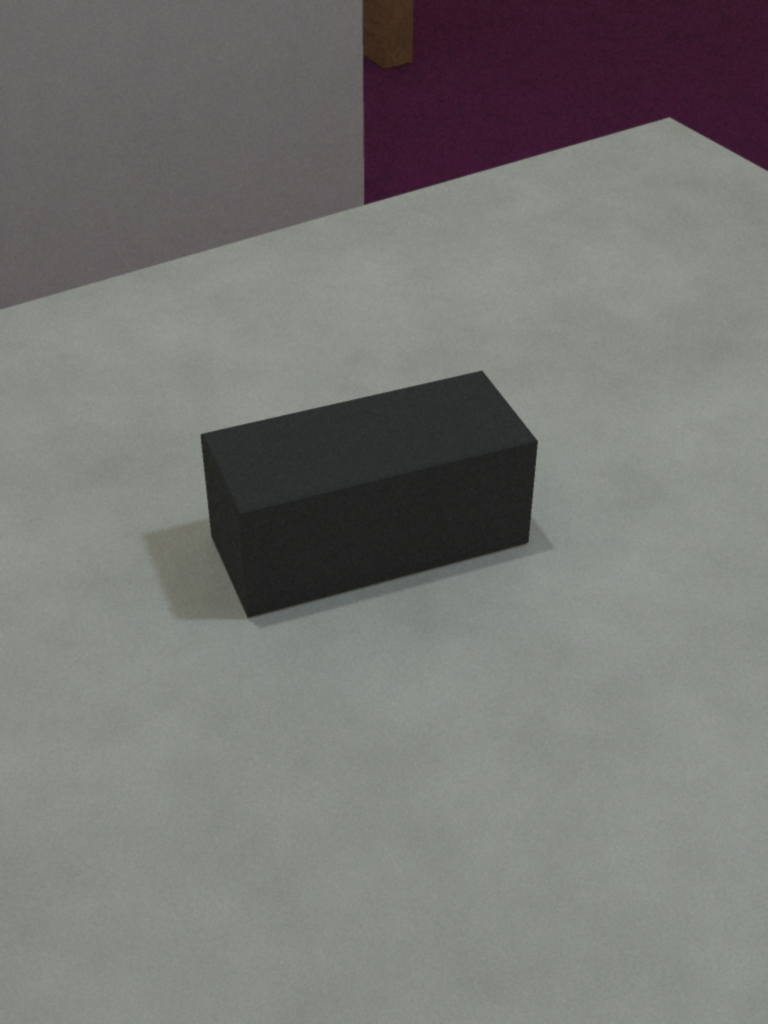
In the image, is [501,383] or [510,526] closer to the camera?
[510,526]

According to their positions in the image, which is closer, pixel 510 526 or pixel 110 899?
pixel 110 899

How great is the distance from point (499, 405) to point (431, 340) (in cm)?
12.5

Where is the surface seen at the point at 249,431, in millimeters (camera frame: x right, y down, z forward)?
(-46, -27, 461)

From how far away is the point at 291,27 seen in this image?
1.53 meters

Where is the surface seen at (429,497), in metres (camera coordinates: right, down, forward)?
(0.015, -0.005, 0.456)

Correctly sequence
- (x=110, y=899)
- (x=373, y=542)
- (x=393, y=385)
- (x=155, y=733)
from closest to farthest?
(x=110, y=899) < (x=155, y=733) < (x=373, y=542) < (x=393, y=385)

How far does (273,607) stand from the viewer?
46.0 centimetres

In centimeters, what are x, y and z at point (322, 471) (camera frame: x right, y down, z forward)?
(-2.0, -1.3, 44.5)

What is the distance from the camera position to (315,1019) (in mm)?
349

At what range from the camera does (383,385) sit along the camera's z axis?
1.852 ft

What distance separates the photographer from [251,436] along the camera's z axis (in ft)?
1.51

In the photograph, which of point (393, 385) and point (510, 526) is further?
point (393, 385)

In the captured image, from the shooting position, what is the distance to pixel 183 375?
57.0cm

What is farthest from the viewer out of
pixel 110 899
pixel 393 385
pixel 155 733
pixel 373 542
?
pixel 393 385

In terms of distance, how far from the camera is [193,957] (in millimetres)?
362

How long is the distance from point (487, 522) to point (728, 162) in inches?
13.57

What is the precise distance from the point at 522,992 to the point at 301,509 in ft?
0.54

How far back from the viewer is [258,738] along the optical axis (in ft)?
1.38

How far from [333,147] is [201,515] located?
1.23 metres

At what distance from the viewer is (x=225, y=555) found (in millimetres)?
471

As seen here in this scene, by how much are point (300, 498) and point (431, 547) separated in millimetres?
58

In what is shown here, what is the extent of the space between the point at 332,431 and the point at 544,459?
0.10 m
